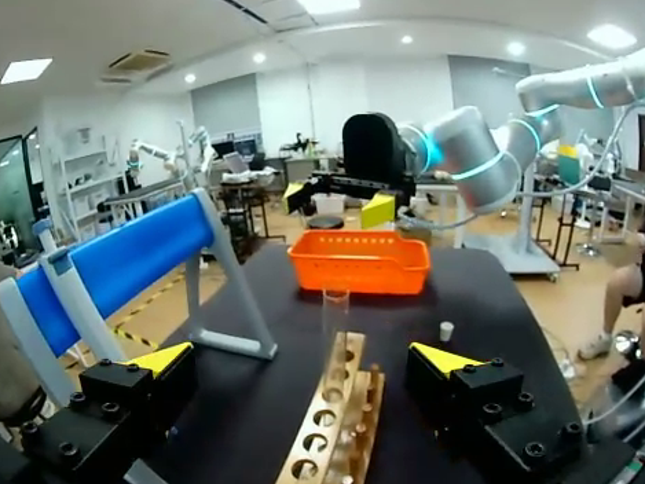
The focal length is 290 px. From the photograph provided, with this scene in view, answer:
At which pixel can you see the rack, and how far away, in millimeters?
(326, 448), 206 millimeters

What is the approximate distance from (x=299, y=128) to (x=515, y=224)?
162.48 inches

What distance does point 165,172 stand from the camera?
4.919 meters

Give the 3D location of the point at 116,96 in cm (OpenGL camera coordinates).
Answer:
(-354.6, 256.9, -369.2)

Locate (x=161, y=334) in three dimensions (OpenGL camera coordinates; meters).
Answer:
(-1.047, -0.618, -1.645)

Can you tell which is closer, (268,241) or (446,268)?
(446,268)

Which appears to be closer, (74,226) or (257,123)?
(74,226)

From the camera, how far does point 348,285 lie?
0.603m

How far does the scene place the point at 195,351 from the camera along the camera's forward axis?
0.452 metres

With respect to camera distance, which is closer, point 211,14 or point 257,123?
point 211,14

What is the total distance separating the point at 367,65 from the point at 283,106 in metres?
1.813

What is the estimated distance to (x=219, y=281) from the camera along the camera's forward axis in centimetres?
233.5

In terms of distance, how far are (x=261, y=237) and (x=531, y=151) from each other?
2.956 meters

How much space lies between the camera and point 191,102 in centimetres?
557.7

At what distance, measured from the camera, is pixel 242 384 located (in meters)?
0.385

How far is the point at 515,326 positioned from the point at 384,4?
3525 mm

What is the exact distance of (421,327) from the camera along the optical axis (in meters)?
0.482

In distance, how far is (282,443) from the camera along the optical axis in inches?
11.40
